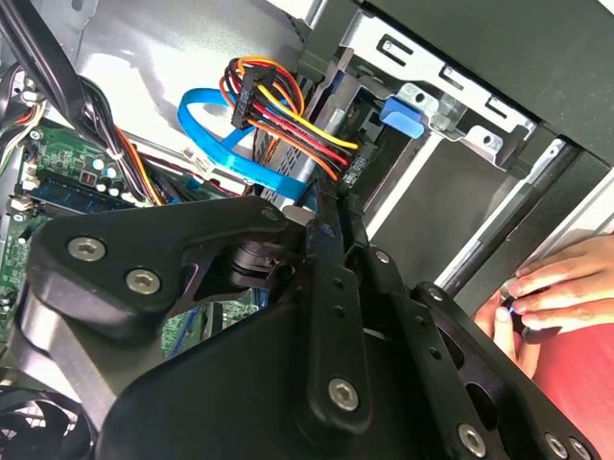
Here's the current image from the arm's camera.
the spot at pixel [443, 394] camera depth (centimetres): 7.4
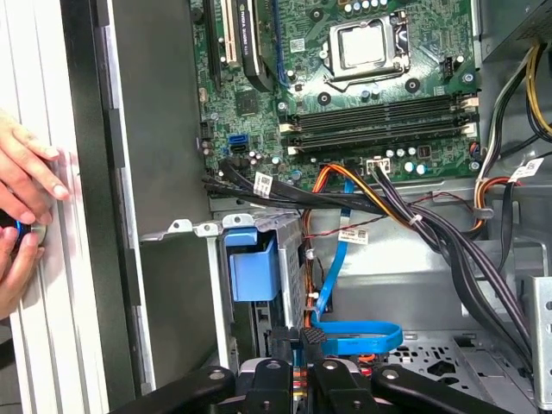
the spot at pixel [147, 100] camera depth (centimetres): 24.3
